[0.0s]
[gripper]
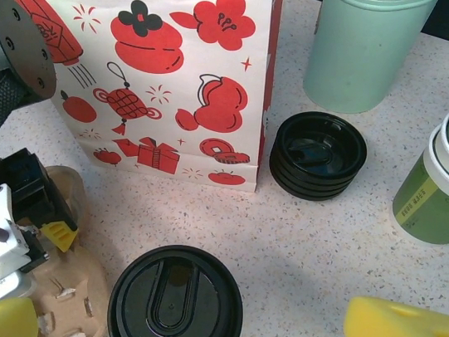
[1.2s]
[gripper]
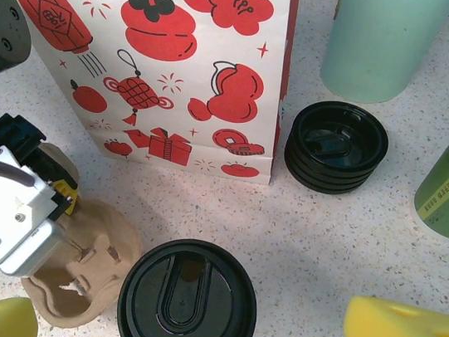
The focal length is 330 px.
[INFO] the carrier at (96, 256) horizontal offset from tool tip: 0.087 metres left.
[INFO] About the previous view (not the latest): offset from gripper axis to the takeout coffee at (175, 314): 0.007 metres left, 0.085 metres down.
